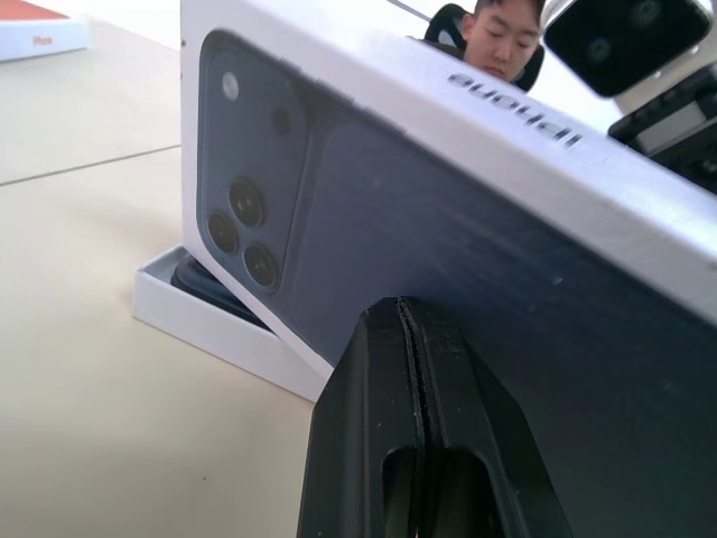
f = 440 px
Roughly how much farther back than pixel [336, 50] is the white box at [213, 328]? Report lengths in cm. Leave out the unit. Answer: 7.5
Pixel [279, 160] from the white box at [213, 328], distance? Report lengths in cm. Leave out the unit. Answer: 8.6
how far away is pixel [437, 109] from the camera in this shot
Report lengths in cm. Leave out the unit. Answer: 8.6
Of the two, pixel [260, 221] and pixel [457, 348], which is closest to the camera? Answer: pixel [457, 348]
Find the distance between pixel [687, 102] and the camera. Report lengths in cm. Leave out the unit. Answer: 14.3
